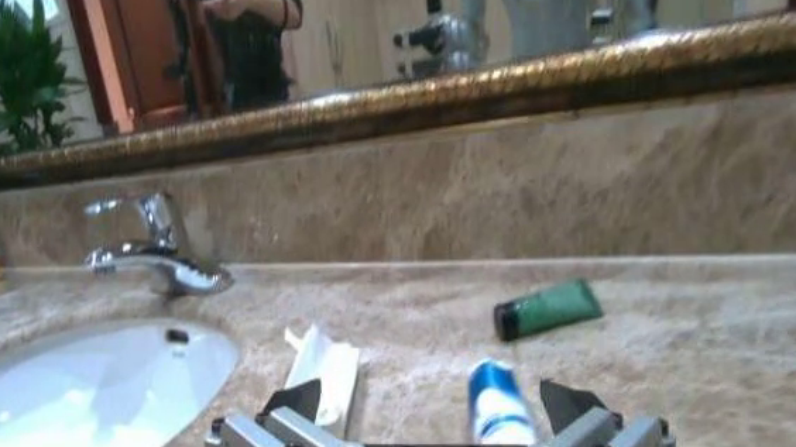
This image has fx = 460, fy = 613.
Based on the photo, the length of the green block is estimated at 99 millimeters.
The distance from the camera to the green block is 423 millimeters.
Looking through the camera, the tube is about 293 millimeters away.
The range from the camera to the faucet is 627 millimeters.
